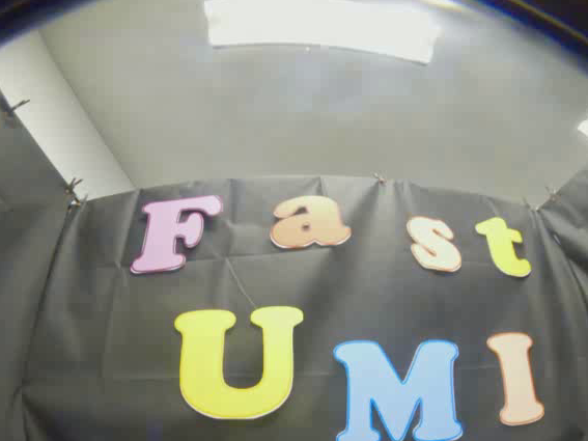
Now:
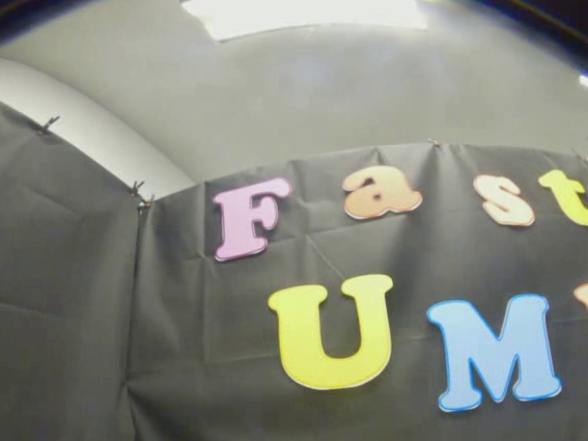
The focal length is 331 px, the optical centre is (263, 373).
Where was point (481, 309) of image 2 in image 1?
[389, 351]
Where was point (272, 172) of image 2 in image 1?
[208, 189]
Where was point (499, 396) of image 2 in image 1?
[398, 438]
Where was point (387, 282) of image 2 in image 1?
[298, 316]
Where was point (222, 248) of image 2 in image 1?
[139, 260]
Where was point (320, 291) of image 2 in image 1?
[229, 317]
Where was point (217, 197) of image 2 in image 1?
[147, 207]
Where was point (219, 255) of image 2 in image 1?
[135, 267]
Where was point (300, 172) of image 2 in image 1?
[235, 192]
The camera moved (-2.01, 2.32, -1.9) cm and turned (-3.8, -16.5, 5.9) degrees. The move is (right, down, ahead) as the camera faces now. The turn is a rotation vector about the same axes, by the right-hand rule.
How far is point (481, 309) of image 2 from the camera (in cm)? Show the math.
Match in image 1: (389, 351)
Lens distortion: too large to triangulate
Depth: about 75.7 cm
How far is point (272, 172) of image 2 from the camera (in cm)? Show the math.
Match in image 1: (208, 189)
Lens distortion: too large to triangulate
Depth: about 103.9 cm
